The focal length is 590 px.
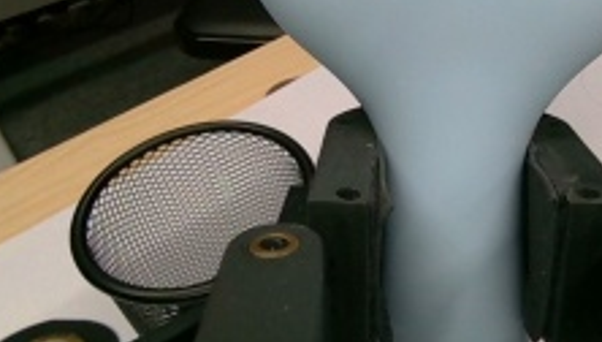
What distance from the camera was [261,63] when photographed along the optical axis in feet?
1.708

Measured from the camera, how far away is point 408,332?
82 mm

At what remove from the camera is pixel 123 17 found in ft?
6.665

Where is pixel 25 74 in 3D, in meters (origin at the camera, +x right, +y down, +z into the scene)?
(-0.772, -0.278, 1.837)

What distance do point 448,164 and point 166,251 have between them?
8.46 inches

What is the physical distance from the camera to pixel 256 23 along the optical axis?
1007 millimetres

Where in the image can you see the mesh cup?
(188, 204)

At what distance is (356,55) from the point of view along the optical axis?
3.41 inches

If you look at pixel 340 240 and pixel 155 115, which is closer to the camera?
pixel 340 240

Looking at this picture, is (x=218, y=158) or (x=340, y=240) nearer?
(x=340, y=240)

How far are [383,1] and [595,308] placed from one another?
5.1cm

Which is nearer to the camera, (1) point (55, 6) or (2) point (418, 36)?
(2) point (418, 36)

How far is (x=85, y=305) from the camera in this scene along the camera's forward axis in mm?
330

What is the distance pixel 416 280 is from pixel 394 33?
3.5 cm

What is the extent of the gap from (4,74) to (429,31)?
6.514ft

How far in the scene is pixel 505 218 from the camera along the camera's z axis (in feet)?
0.268

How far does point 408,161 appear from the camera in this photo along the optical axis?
0.275 feet

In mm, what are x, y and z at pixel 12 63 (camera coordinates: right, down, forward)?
(-836, -319, 1900)
